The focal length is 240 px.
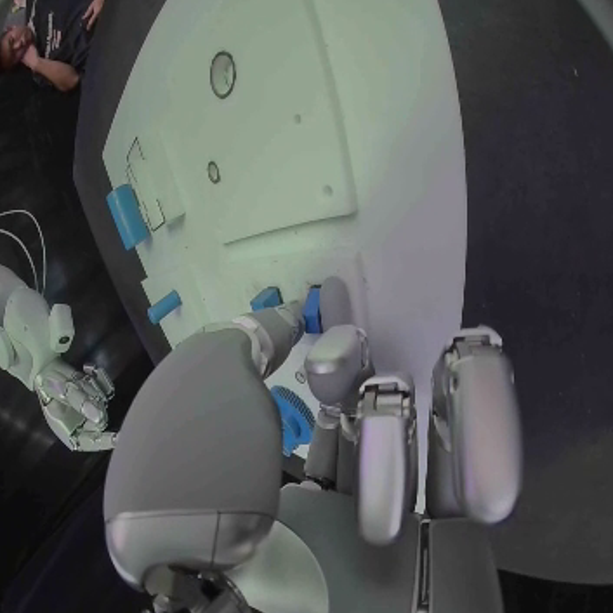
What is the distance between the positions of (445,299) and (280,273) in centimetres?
9.7

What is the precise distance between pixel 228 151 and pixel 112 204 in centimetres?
20.0

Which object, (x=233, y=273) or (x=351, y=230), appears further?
(x=233, y=273)

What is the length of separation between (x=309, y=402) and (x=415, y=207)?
15.6 centimetres

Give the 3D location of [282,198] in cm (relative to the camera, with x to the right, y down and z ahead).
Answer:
(-1.3, -4.8, 12.8)

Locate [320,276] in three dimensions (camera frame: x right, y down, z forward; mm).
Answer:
(8, -14, 136)

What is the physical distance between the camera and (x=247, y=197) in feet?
0.46

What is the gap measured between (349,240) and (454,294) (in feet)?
0.19

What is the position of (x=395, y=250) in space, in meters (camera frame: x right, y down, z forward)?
(0.043, -0.023, 0.112)

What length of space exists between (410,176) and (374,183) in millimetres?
17

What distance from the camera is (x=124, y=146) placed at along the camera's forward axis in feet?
0.68

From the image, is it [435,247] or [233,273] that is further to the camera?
[233,273]

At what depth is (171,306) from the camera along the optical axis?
0.24m

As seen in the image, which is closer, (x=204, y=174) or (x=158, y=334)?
(x=204, y=174)

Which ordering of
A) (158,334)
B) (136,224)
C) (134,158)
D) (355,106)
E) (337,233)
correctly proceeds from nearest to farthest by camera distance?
(355,106) < (337,233) < (134,158) < (136,224) < (158,334)

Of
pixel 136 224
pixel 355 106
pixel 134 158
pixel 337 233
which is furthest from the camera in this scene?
pixel 136 224

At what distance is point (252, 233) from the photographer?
0.495 feet

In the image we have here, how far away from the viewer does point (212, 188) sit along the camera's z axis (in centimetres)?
15.4

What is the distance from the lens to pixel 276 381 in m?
0.22

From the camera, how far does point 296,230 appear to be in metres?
0.14

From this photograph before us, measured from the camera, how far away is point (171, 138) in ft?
0.51

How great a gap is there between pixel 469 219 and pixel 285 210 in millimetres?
92

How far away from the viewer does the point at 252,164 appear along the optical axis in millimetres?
128
